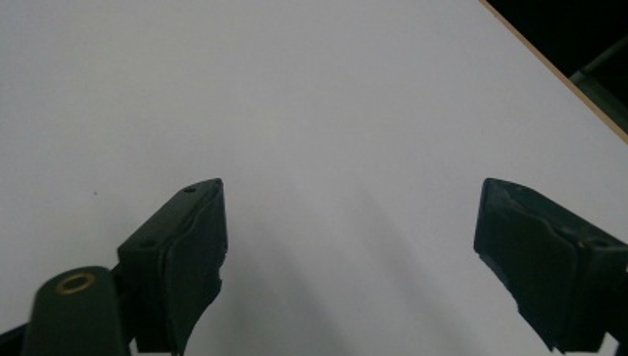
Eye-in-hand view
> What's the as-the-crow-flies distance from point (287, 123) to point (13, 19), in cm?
12
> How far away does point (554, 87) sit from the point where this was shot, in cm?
34
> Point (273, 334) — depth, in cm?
12
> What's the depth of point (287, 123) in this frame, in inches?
7
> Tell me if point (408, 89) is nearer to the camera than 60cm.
Yes.
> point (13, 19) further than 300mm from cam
No.
